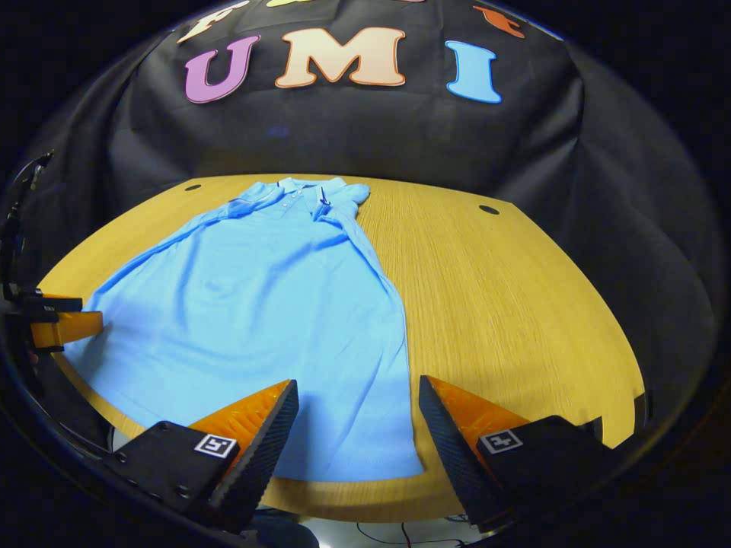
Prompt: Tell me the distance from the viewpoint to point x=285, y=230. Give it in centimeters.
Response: Its depth is about 35.5 centimeters.

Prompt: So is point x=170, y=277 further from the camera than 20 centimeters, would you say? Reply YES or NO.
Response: YES.

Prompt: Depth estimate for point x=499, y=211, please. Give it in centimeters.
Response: The camera is 54.3 centimeters from point x=499, y=211.

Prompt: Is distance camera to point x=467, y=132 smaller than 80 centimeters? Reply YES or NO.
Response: YES.

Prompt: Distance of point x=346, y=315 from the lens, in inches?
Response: The camera is 9.1 inches from point x=346, y=315.

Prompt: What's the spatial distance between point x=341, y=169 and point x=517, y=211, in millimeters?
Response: Best guess: 527 millimeters.

